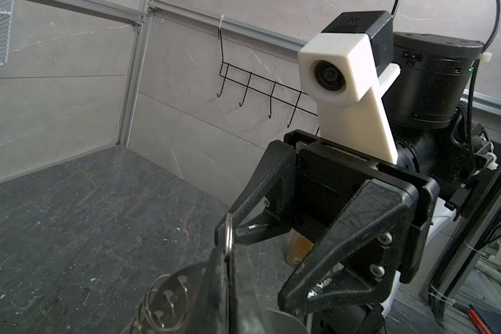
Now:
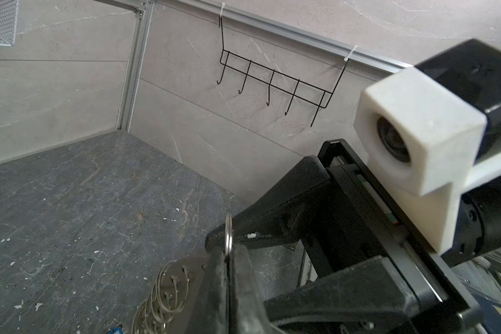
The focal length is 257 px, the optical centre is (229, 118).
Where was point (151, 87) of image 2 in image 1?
[150, 101]
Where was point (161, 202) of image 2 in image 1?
[161, 221]
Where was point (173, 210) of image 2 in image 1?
[173, 230]
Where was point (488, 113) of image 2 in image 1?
moved
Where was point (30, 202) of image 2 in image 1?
[24, 227]
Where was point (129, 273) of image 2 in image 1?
[128, 302]
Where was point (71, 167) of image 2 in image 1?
[67, 186]
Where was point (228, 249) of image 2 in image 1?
on the gripper
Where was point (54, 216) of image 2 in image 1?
[48, 241]
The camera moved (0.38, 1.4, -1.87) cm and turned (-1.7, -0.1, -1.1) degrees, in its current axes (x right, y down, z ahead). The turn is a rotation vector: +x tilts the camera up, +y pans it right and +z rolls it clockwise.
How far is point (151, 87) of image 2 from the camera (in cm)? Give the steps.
Same point in image 1: (150, 101)
Lens distortion: small
Corrected for the turn = (150, 101) rotated by (1.7, 0.1, 1.1) degrees = (151, 92)
Parallax in y = 92 - 87 = 5 px, too small to triangulate
Depth: about 92.3 cm
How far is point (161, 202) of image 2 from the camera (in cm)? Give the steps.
Same point in image 1: (161, 221)
Lens distortion: small, but non-square pixels can throw off triangulation
Depth: about 65.6 cm
